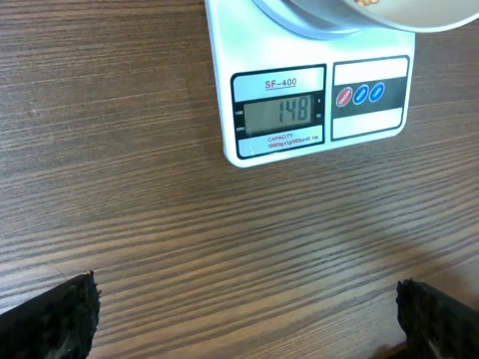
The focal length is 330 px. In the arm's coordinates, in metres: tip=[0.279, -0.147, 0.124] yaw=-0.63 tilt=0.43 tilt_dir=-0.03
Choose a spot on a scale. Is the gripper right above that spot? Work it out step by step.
Scale: pixel (313, 75)
Spot straight below the gripper: (184, 187)
Error right in the picture ~ 0.083 m
Error up in the picture ~ 0.076 m
Picture right, in the arm's axes = (cos(yaw), sin(yaw)) = (cos(-0.63), sin(-0.63)) = (0.808, -0.589)
Picture up, in the arm's axes = (-sin(yaw), cos(yaw)) = (0.589, 0.808)
Move = error right * picture right + error up * picture up = 0.083 * (0.808, -0.589) + 0.076 * (0.589, 0.808) = (0.112, 0.013) m
Goal = tip + move = (0.279, -0.147) + (0.112, 0.013) = (0.391, -0.134) m
Length of the move = sqrt(0.112**2 + 0.013**2) = 0.113 m
Lined up (within 0.02 m)? 0.113 >= 0.02, so no
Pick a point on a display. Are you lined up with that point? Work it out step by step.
Display: pixel (271, 115)
Spot straight below the gripper: (184, 187)
Error right in the picture ~ 0.056 m
Error up in the picture ~ 0.049 m
Picture right, in the arm's axes = (cos(yaw), sin(yaw)) = (cos(-0.63), sin(-0.63)) = (0.808, -0.589)
Picture up, in the arm's axes = (-sin(yaw), cos(yaw)) = (0.589, 0.808)
Move = error right * picture right + error up * picture up = 0.056 * (0.808, -0.589) + 0.049 * (0.589, 0.808) = (0.074, 0.007) m
Goal = tip + move = (0.279, -0.147) + (0.074, 0.007) = (0.353, -0.140) m
Length of the move = sqrt(0.074**2 + 0.007**2) = 0.074 m
Lined up (within 0.02 m)? 0.074 >= 0.02, so no
